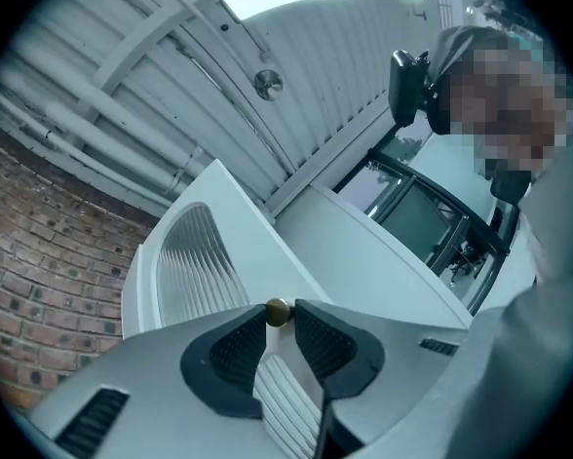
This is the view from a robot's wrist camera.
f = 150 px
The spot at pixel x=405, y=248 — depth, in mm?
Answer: 1068 mm
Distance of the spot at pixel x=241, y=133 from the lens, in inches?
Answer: 45.3 in
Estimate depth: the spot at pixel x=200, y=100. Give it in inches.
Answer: 31.0 in
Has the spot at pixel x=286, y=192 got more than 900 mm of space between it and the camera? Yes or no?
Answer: Yes
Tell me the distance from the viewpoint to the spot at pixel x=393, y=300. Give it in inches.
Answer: 38.8 in
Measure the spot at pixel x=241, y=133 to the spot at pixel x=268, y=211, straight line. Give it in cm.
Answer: 84.6 cm
